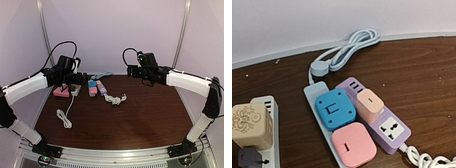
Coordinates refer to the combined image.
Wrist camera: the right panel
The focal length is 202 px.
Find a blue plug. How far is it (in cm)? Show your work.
Position in the image: (335, 110)
Endpoints: (319, 116), (351, 101)
Apparent size = sqrt((351 - 319)^2 + (116 - 101)^2) = 35 px
Physical size: about 5.9 cm
Depth = focal length * physical size / apparent size = 202 * 5.9 / 35 = 34.1 cm
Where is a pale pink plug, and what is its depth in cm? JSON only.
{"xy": [370, 104], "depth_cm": 30.9}
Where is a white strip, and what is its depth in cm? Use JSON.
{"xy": [266, 154], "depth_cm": 30.8}
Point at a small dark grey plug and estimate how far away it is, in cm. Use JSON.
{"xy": [249, 158], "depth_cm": 27.2}
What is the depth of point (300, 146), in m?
0.350
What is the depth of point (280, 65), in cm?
44.2
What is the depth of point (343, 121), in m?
0.324
